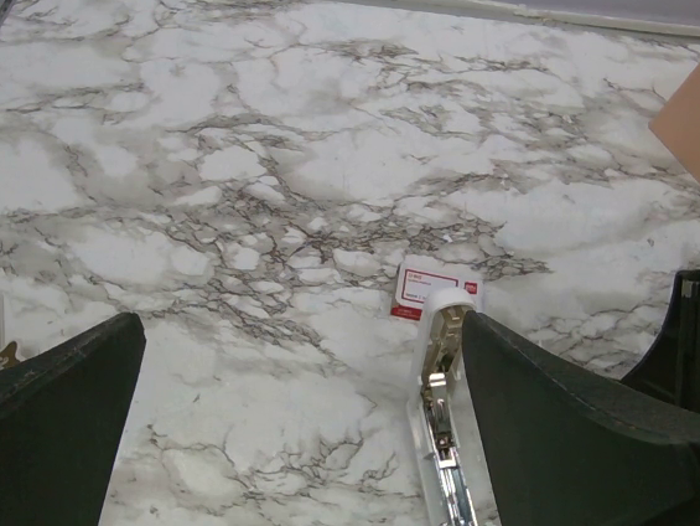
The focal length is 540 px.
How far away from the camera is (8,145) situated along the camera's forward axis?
0.461 m

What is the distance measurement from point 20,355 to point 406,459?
0.278 metres

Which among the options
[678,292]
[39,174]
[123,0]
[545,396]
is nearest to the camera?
[545,396]

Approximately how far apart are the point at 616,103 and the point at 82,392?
1.975 ft

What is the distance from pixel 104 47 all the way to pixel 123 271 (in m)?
0.264

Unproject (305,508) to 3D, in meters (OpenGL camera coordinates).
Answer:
(-0.030, -0.160, -0.350)

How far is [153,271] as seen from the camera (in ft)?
1.374

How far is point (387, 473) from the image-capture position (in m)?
0.367

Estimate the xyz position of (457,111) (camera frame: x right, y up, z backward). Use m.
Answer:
(0.107, 0.152, -0.541)

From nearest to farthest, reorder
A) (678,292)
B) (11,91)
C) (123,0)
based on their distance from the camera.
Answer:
1. (678,292)
2. (11,91)
3. (123,0)

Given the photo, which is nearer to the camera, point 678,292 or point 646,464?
point 646,464

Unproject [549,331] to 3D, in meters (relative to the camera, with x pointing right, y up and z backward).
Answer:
(0.157, -0.054, -0.432)

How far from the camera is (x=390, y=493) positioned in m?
0.361

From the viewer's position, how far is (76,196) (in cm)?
44.4

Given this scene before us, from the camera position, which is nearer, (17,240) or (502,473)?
(502,473)

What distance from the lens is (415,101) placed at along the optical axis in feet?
1.775

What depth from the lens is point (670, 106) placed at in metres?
0.528

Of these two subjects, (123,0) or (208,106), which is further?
(123,0)

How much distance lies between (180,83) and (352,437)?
371 mm

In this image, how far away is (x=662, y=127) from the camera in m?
0.543

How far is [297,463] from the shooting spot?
36.3 centimetres

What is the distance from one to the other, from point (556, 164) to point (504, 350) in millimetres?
448

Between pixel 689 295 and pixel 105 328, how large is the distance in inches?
12.44
